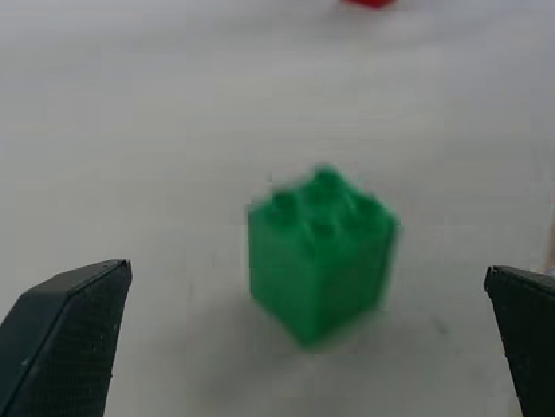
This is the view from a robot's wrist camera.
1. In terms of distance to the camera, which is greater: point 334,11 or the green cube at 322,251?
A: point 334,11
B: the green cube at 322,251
A: point 334,11
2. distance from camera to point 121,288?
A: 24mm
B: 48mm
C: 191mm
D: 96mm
D: 96mm
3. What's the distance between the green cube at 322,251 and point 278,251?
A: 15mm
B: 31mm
A: 15mm
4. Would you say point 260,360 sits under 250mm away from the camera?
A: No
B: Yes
B: Yes
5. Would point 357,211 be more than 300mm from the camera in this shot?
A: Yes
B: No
B: No
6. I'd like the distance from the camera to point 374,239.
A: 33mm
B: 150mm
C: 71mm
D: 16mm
B: 150mm
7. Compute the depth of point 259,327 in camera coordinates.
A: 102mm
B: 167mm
B: 167mm
